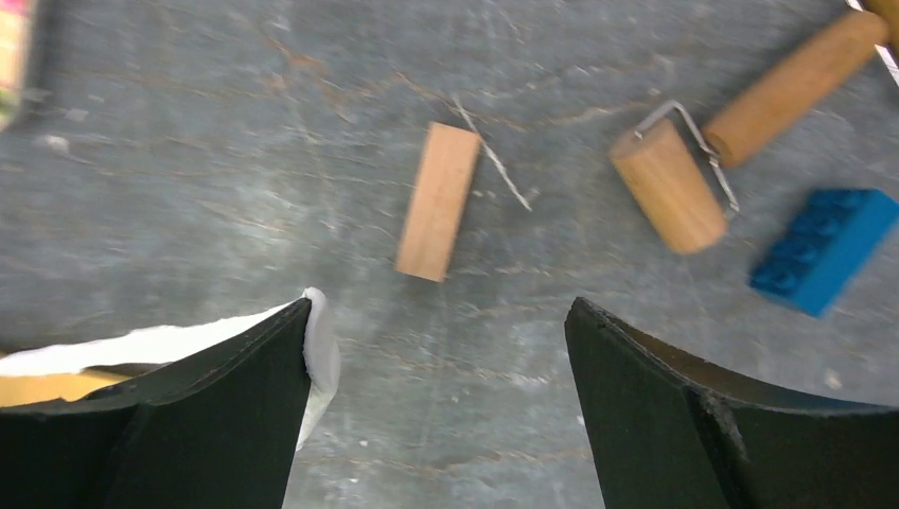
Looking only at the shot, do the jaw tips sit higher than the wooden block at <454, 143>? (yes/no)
No.
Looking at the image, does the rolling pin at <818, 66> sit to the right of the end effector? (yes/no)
Yes
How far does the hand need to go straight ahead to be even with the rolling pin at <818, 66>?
About 12 centimeters along the axis.
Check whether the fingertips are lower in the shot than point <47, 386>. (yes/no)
No.
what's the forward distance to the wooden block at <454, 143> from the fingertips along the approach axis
10 centimeters forward.
